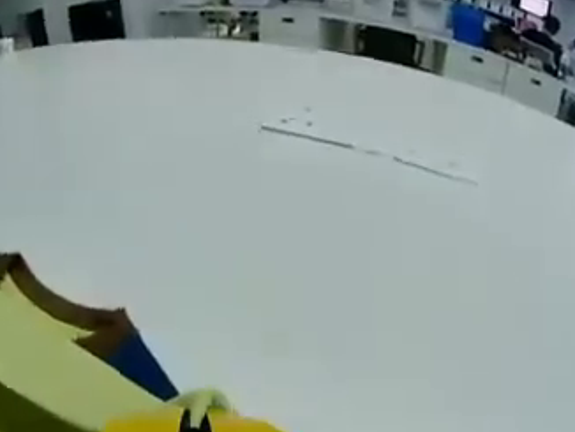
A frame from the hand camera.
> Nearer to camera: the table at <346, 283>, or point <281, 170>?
the table at <346, 283>
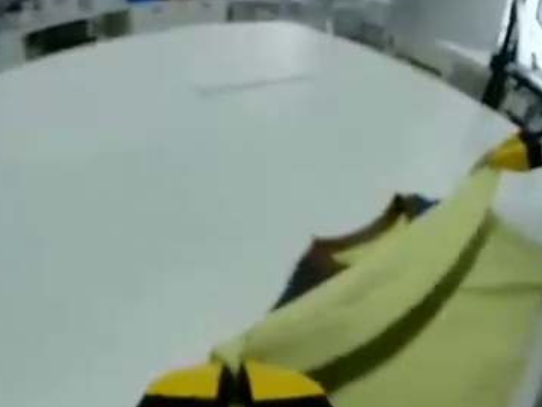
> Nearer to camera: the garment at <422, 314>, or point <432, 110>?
the garment at <422, 314>
